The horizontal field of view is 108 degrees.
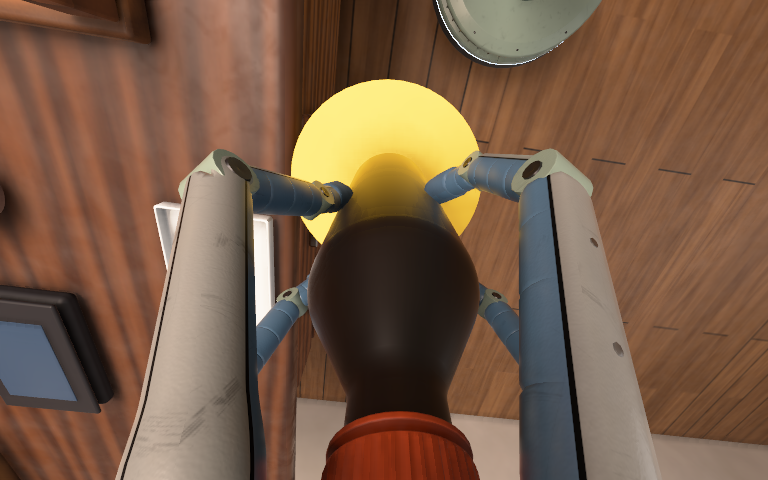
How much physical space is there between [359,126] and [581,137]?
1.155 meters

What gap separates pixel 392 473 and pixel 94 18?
0.349 meters

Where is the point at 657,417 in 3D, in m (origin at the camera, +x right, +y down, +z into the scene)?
(1.733, 1.125, 1.774)

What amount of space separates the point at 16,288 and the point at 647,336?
2.230 meters

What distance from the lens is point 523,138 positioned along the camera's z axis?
107.6 centimetres

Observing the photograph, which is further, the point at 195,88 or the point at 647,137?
the point at 647,137

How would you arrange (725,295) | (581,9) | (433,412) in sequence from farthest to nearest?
1. (725,295)
2. (581,9)
3. (433,412)

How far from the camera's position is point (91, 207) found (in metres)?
0.310

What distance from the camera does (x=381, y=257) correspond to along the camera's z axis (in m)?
0.088

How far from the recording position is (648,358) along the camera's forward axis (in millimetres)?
1559

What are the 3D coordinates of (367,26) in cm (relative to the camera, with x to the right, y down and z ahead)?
(-5.5, -71.0, 93.1)

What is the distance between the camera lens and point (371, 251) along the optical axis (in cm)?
9.0

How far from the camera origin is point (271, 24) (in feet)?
0.784

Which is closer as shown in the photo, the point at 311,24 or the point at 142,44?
the point at 142,44

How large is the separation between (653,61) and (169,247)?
1.481 m

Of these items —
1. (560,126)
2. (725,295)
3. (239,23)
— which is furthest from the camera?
(725,295)

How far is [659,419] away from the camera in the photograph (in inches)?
70.15

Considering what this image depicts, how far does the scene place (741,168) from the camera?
3.666 feet

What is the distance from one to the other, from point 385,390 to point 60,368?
1.782 ft

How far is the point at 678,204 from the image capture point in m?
1.182

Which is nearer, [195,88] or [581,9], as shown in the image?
[195,88]

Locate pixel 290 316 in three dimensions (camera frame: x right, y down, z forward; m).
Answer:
(-0.047, 0.039, 0.142)

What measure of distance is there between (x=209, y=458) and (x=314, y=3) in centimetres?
81.7
